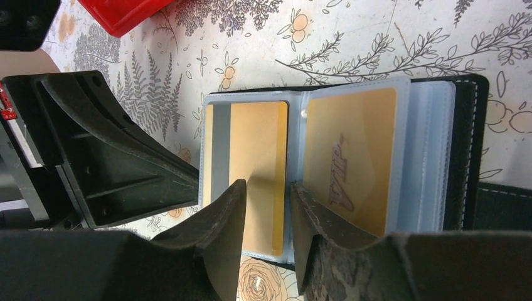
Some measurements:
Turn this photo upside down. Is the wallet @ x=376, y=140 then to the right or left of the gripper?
Left.

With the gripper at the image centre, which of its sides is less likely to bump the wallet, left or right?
Left.

